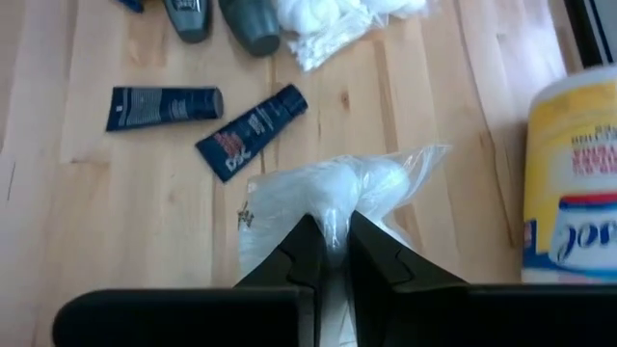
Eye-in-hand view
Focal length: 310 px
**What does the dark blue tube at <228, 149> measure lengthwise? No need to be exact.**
0.10 m

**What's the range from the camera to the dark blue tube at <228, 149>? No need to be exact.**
0.28 m

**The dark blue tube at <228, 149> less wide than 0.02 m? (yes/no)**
no

